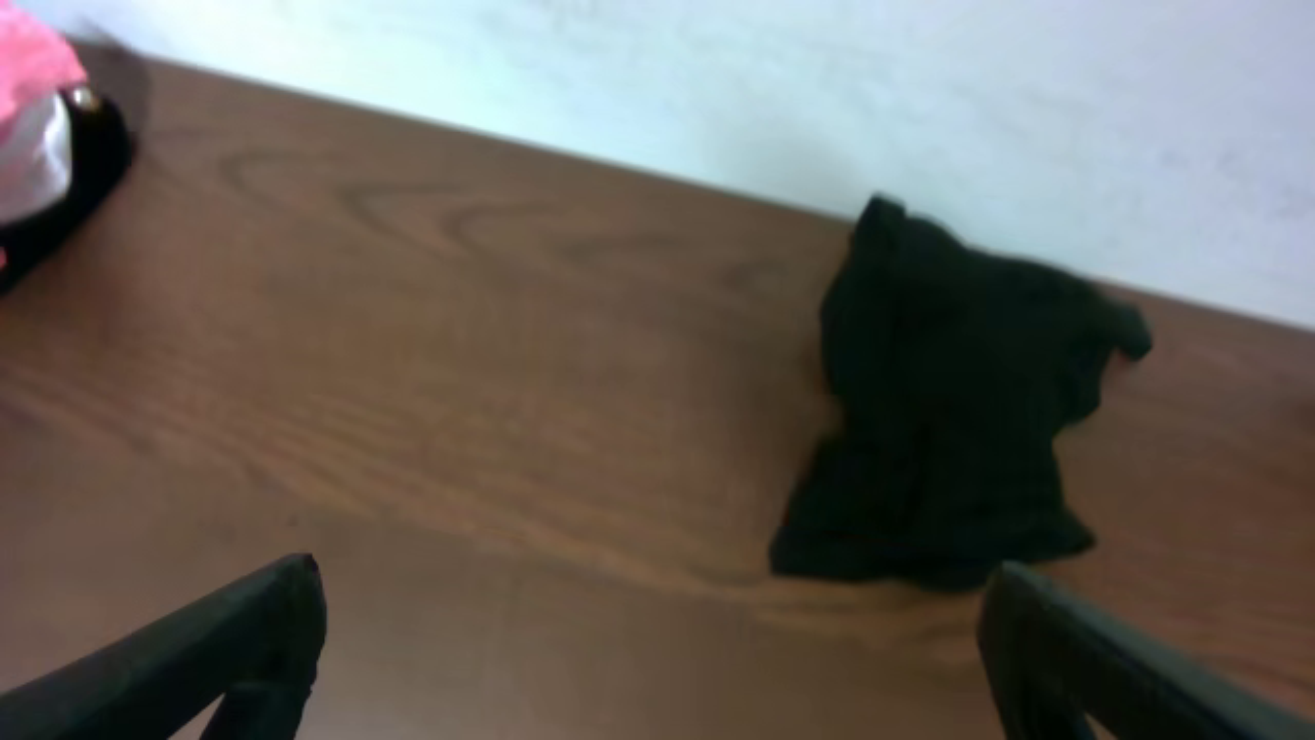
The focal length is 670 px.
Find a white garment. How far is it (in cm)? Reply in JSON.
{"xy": [33, 146], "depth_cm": 48.7}
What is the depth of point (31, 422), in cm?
45.1
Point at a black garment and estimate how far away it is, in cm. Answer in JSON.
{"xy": [970, 338], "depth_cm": 48.8}
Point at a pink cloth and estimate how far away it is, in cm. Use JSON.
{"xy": [38, 60], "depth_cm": 50.7}
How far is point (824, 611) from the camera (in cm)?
43.3
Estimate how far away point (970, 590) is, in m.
0.446
